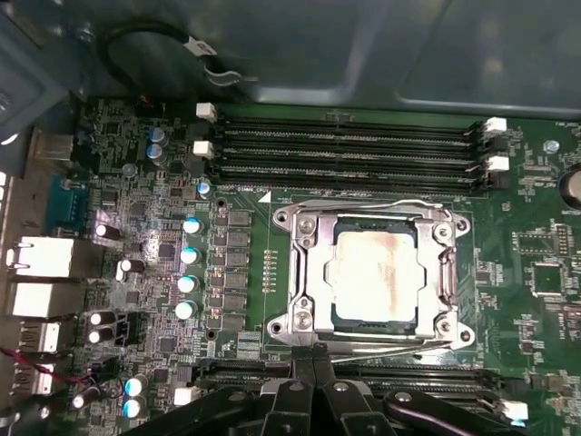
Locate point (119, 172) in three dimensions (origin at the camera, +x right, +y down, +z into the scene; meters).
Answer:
(-0.089, -0.026, 0.189)

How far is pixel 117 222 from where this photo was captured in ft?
0.607

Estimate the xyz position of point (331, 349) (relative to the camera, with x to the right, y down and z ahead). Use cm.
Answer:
(2.1, 6.2, 17.6)

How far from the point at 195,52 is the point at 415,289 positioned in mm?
150

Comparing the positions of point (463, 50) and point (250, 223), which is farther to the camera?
point (250, 223)

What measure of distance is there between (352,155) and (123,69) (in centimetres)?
12.0

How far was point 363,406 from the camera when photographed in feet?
0.321

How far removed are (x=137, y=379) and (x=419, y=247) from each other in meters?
0.149

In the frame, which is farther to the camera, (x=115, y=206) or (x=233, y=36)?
(x=115, y=206)

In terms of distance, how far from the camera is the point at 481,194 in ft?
0.623

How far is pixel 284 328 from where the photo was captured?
0.579 feet

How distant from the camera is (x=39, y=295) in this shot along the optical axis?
0.151m

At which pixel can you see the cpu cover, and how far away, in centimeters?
[309, 263], 17.8 centimeters

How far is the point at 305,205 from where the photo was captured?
187mm

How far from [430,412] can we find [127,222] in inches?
6.24

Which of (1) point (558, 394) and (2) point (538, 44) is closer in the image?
(2) point (538, 44)

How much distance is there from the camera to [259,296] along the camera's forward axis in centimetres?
18.0

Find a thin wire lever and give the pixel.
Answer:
(364, 357)

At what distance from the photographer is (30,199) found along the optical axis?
0.162 m
